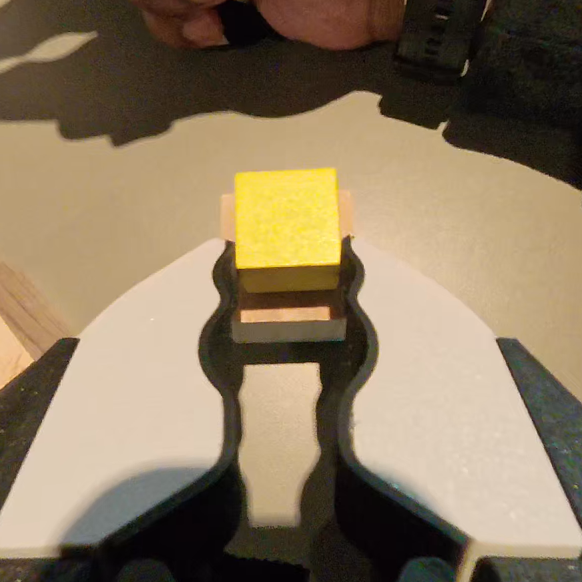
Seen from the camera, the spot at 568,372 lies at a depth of 18 cm.
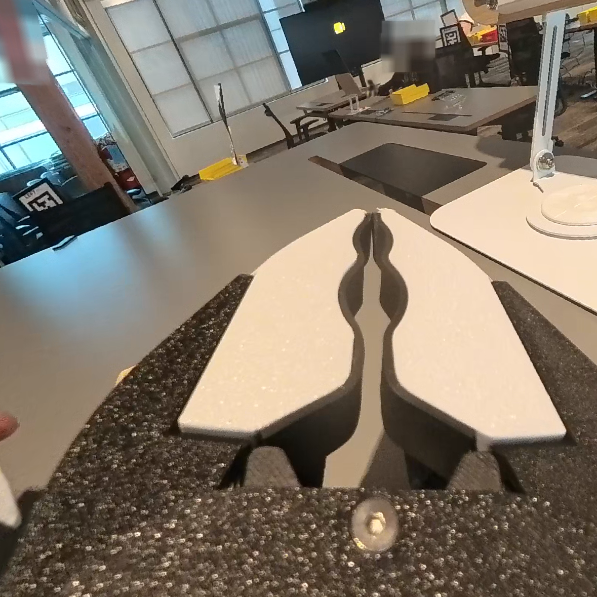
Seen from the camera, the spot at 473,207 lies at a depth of 34 cm.
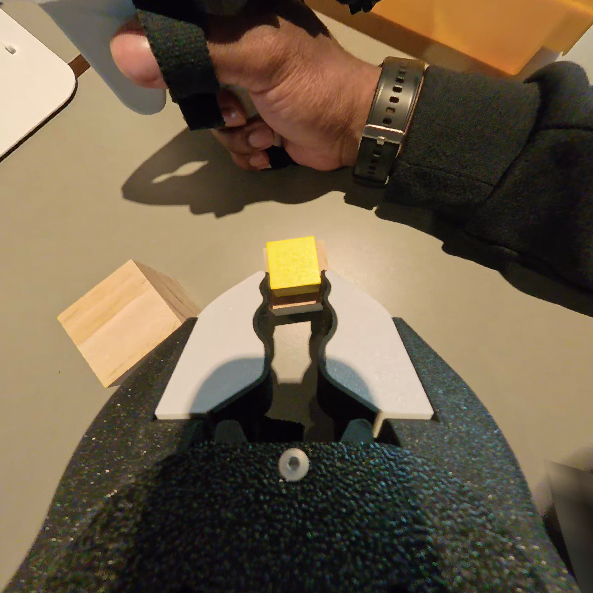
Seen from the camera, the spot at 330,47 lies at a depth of 13 cm.
